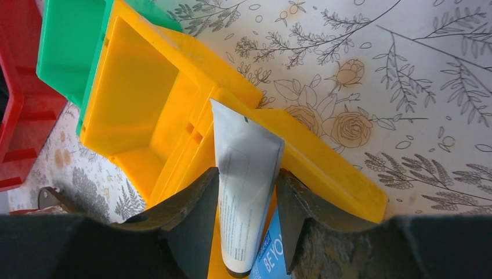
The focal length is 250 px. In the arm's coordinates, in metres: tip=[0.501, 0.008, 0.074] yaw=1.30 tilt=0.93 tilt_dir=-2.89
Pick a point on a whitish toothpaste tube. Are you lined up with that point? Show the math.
Whitish toothpaste tube: pixel (250, 147)
Where the gripper would land if lowered vertically: (247, 173)
Offset right in the image ≈ 0.011 m
Offset up in the image ≈ 0.018 m
Image right, in the arm's axes = (cos(yaw), sin(yaw)) = (cos(1.30), sin(1.30)) = (0.267, 0.964)
Image up, in the arm's axes = (-sin(yaw), cos(yaw)) = (-0.964, 0.267)
Move = offset right × image right + offset up × image up = 0.011 × (0.267, 0.964) + 0.018 × (-0.964, 0.267) = (-0.014, 0.015) m
Target = tip + move = (0.501, 0.008) + (-0.014, 0.015) = (0.487, 0.023) m
Distance to move = √((-0.014)² + 0.015²) = 0.021 m
Lined up (within 0.02 m)? 0.021 ≥ 0.02, so no
